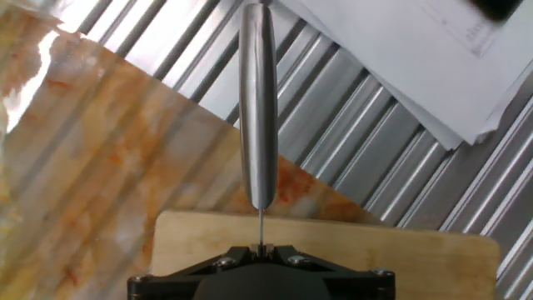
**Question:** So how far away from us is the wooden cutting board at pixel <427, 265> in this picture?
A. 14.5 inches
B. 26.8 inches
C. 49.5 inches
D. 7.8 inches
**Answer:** A. 14.5 inches

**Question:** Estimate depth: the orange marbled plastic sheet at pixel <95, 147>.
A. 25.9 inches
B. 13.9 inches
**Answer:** B. 13.9 inches

